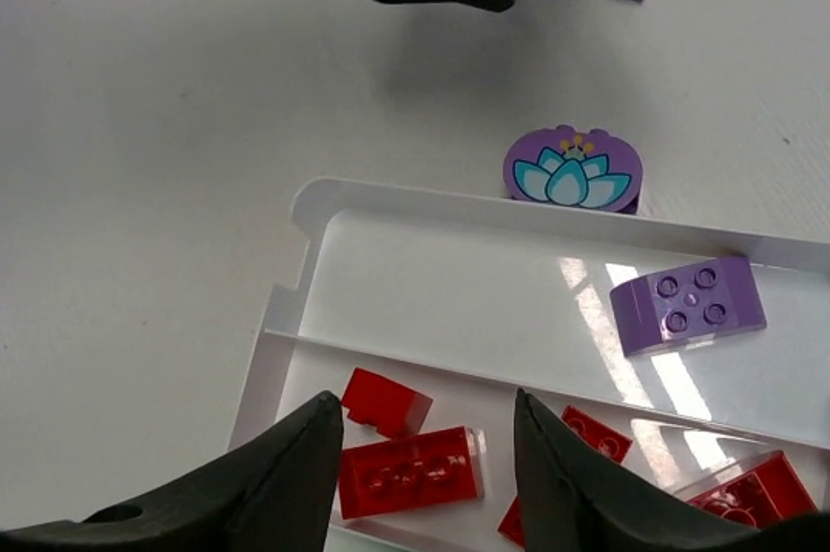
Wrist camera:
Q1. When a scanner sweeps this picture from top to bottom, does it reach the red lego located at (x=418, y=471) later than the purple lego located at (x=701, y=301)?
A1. yes

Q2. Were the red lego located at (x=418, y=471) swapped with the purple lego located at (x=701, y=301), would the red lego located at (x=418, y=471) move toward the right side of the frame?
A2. yes

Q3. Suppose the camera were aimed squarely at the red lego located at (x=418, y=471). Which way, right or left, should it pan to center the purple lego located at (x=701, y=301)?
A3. right

